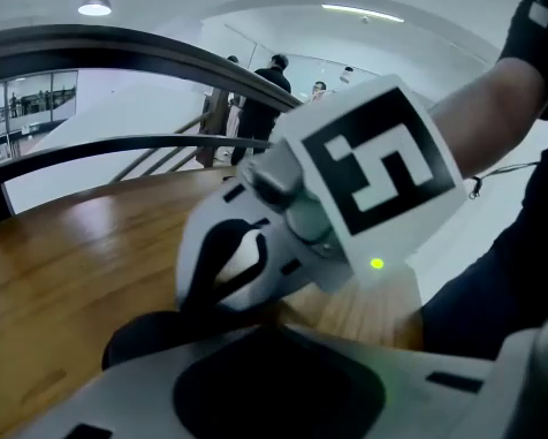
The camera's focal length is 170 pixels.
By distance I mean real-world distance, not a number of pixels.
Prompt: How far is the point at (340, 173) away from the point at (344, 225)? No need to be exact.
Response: Somewhere around 1 in.

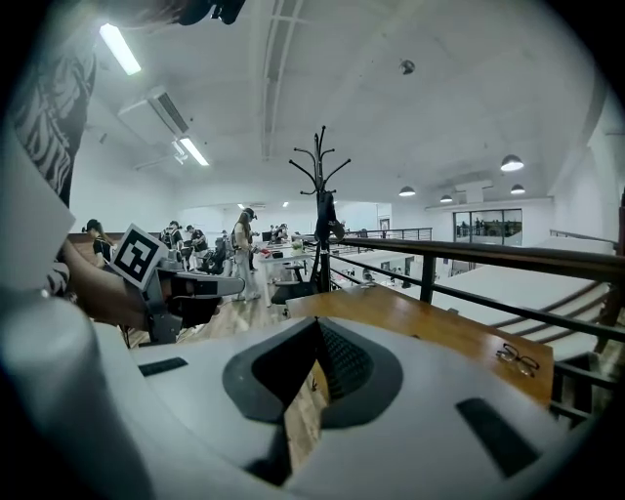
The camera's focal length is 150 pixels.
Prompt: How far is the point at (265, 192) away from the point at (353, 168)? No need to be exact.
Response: Somewhere around 113 in.

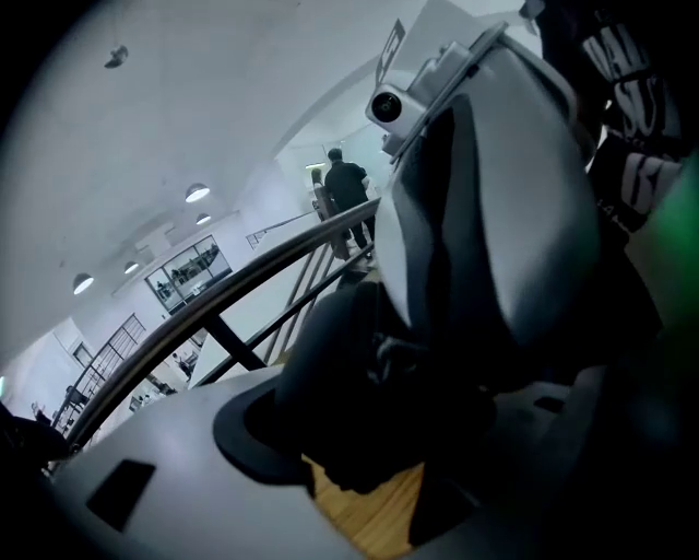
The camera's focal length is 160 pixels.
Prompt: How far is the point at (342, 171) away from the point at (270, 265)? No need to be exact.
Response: Somewhere around 93 in.

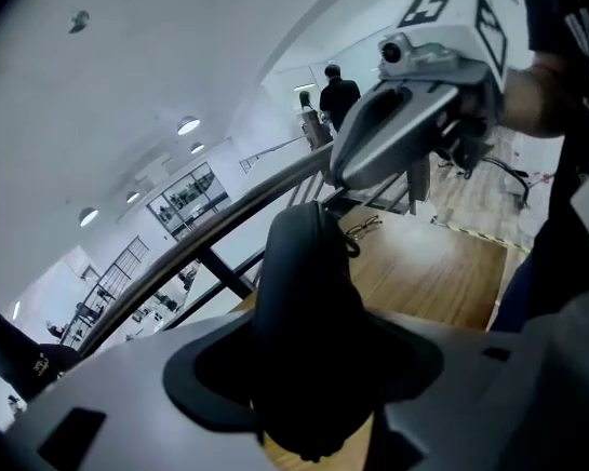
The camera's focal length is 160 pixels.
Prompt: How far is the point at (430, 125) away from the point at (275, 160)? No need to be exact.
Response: Somewhere around 85 in.

